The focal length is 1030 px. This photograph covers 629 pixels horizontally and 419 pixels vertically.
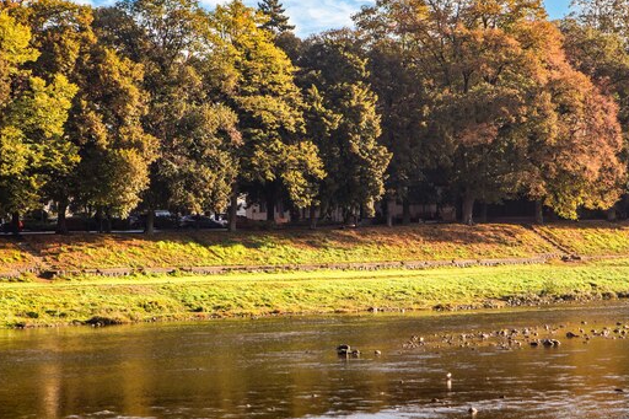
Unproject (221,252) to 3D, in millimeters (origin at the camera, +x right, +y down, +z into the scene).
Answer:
(-7132, 3306, 78946)

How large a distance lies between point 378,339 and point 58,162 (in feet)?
111

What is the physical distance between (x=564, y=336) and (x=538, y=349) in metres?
5.12

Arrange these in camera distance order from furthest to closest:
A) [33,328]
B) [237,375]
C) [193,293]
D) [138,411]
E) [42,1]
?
[42,1], [193,293], [33,328], [237,375], [138,411]

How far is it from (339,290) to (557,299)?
1494cm

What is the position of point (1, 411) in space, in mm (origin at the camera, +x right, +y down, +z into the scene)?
(-9150, 5896, 30068)

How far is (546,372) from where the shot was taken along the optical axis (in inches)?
1391

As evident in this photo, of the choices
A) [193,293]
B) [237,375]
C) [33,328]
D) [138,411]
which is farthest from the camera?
[193,293]

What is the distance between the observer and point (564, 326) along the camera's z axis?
5120 centimetres

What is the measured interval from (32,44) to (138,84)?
8.60 m

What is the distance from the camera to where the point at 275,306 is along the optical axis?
6288 centimetres

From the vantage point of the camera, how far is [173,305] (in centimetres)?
6099

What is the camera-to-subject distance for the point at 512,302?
67327mm

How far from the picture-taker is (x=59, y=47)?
74748 millimetres

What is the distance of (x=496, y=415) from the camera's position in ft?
92.7

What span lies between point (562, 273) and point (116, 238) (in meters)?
34.1

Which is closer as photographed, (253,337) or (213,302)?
(253,337)

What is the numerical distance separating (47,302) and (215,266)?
18.8 metres

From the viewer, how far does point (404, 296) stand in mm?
67182

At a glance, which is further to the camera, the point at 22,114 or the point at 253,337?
the point at 22,114

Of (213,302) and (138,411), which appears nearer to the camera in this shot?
(138,411)

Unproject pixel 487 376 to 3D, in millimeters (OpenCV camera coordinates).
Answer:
(5852, 5665, 34868)

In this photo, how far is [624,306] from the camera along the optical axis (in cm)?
6318
